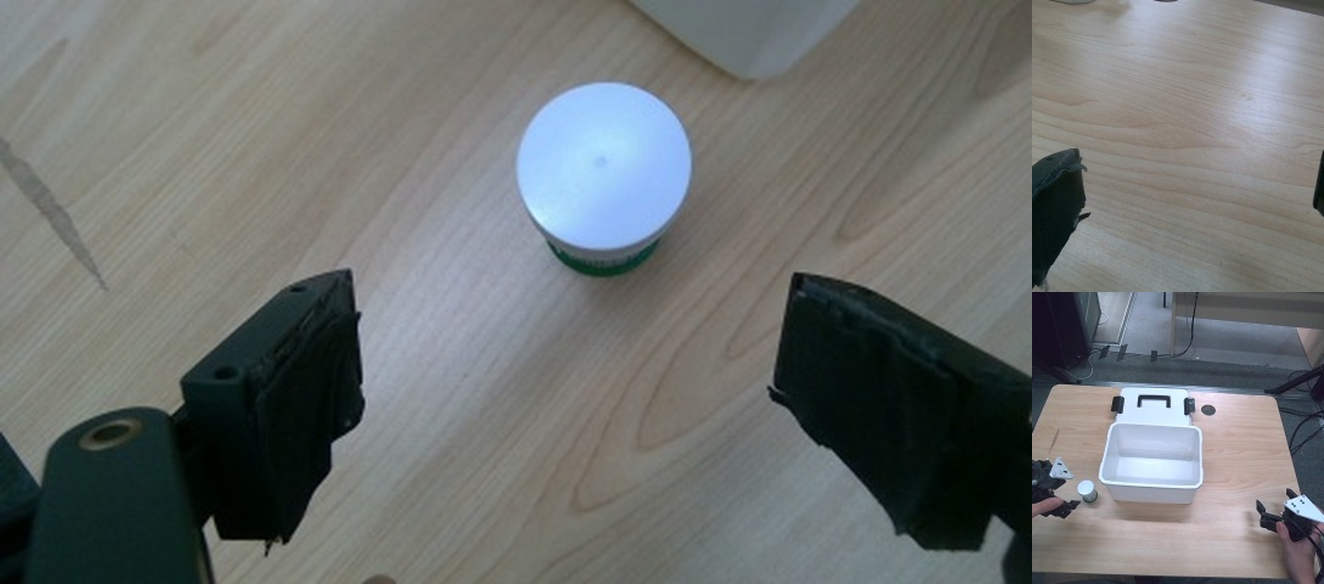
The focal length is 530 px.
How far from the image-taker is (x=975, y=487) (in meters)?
0.068

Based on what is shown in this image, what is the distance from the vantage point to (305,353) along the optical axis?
0.253 ft

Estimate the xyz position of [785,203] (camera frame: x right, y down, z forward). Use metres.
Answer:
(0.084, -0.028, 0.165)

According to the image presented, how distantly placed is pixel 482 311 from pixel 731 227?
8.5 cm

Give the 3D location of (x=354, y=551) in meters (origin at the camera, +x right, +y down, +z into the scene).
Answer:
(-0.055, 0.087, 0.177)

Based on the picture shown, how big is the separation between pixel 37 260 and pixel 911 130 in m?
0.321

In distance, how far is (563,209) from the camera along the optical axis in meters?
0.122

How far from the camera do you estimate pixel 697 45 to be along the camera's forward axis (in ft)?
0.543

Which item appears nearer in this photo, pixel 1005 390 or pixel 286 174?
pixel 1005 390

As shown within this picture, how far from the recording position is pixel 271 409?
0.224 ft

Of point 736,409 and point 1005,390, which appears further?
point 736,409

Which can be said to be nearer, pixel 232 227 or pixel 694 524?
pixel 694 524

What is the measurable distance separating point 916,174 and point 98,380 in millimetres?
294

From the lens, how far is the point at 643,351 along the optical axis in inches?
6.60

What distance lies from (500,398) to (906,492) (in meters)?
0.118

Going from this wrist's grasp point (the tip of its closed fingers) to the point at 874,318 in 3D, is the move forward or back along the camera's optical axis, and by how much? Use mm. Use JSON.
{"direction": "back", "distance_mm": 36}

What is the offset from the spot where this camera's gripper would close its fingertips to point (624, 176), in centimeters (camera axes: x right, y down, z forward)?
(1.5, -3.4, 0.7)

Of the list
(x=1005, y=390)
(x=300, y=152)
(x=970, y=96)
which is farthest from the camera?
(x=300, y=152)

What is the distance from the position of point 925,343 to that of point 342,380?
8.7 centimetres

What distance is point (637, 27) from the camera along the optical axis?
7.03 inches

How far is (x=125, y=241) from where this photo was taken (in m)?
0.206

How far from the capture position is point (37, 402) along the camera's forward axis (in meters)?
0.205

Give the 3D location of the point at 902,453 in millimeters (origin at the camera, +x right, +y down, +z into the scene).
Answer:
(54, 23, 73)

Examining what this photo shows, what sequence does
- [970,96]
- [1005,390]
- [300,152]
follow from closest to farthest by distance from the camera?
1. [1005,390]
2. [970,96]
3. [300,152]

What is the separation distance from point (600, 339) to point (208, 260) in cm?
14.8

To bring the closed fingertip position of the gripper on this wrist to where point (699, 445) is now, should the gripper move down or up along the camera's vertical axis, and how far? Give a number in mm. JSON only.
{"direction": "down", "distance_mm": 40}

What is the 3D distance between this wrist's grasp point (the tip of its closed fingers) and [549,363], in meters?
0.061
